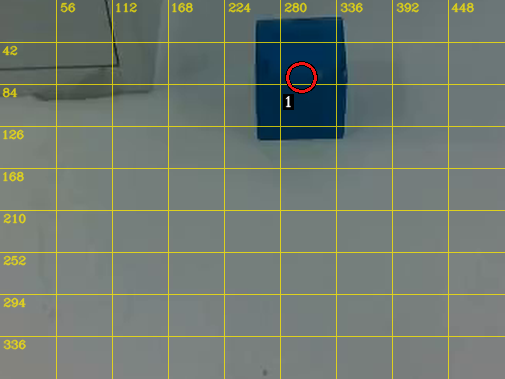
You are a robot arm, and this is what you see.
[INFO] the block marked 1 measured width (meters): 0.050
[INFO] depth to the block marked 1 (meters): 0.509
